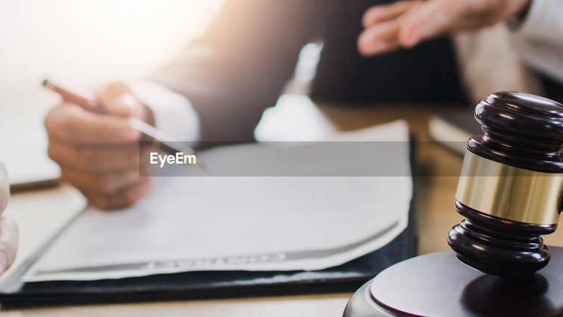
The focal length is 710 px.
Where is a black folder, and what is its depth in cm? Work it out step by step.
Location: (209, 278)
Edges: (1, 301), (413, 255)
Apparent size = √((413 - 1)² + (301 - 255)²) = 415 px
Real size ≈ 20.3 cm
Distance = focal length · real size / apparent size = 710 · 20.3 / 415 = 34.7 cm
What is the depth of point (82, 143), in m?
0.536
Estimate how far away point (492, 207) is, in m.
0.288
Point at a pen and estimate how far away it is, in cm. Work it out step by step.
Location: (132, 122)
Edges: (41, 83), (203, 166)
Apparent size = √((203 - 41)² + (166 - 83)²) = 182 px
Real size ≈ 13.4 cm
Distance = focal length · real size / apparent size = 710 · 13.4 / 182 = 52.3 cm
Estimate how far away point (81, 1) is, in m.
0.578
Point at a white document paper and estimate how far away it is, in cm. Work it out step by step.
Location: (247, 212)
Edges: (23, 278), (410, 178)
Apparent size = √((410 - 23)² + (278 - 178)²) = 400 px
Real size ≈ 24.4 cm
Distance = focal length · real size / apparent size = 710 · 24.4 / 400 = 43.3 cm
